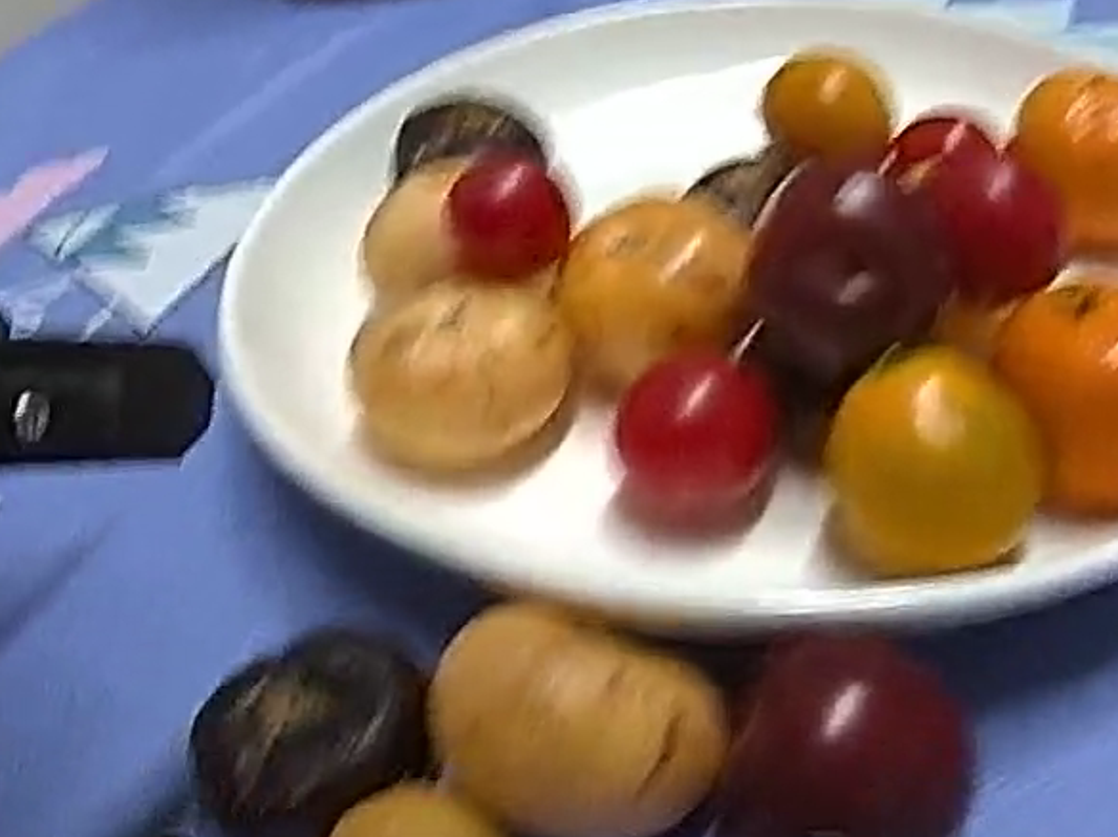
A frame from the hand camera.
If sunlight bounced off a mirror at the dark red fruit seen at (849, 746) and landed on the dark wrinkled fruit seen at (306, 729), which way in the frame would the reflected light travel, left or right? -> left
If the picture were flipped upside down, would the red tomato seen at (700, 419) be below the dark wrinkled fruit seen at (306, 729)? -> yes
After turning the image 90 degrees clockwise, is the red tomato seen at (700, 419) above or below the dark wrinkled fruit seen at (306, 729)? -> below
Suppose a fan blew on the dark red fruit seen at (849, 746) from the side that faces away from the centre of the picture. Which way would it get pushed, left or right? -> left
